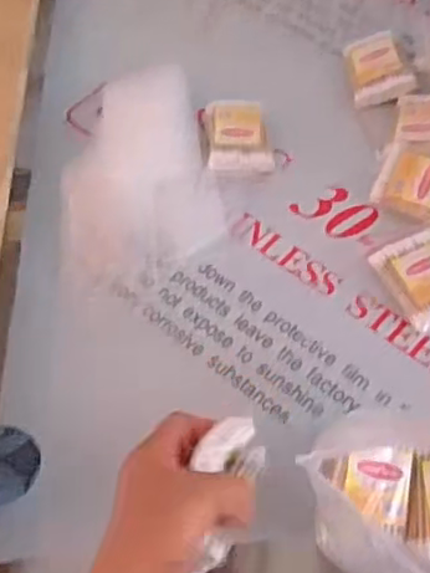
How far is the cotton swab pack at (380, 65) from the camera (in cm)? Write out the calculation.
Endpoints: (370, 35), (388, 103)
True size: about 6.5 cm
Apparent size = sqrt((388 - 370)^2 + (103 - 35)^2) = 70 px
Focal length: about 770 px
Depth = focal length * true size / apparent size = 770 * 6.5 / 70 = 71.5 cm
